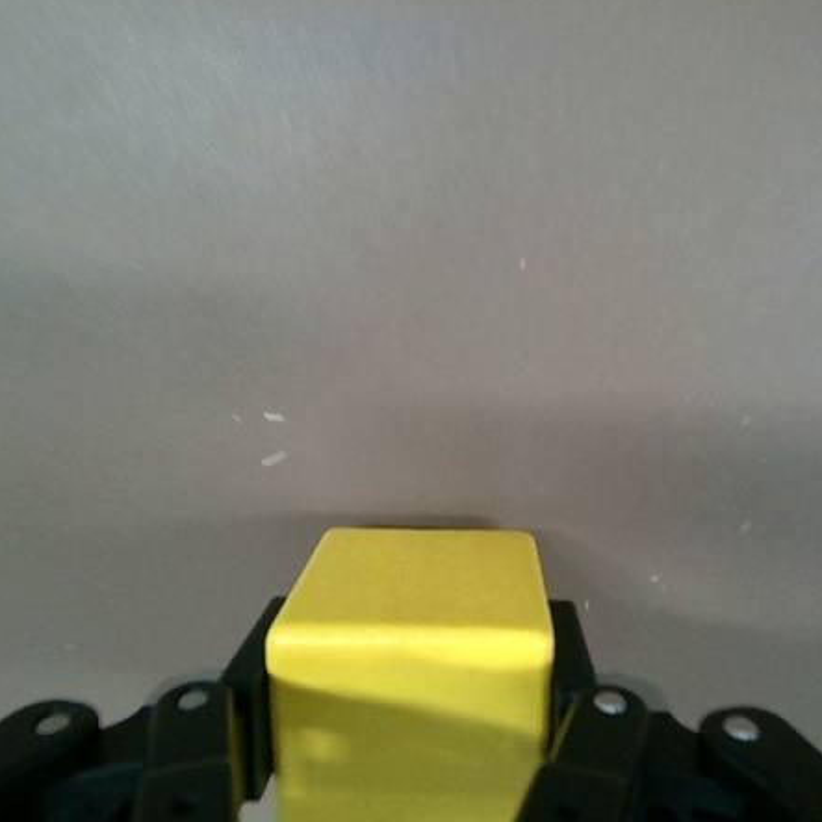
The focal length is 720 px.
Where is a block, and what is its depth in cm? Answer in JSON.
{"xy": [411, 646], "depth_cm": 12.5}
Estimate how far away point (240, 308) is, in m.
0.176
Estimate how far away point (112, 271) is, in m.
0.176
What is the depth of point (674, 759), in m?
0.107
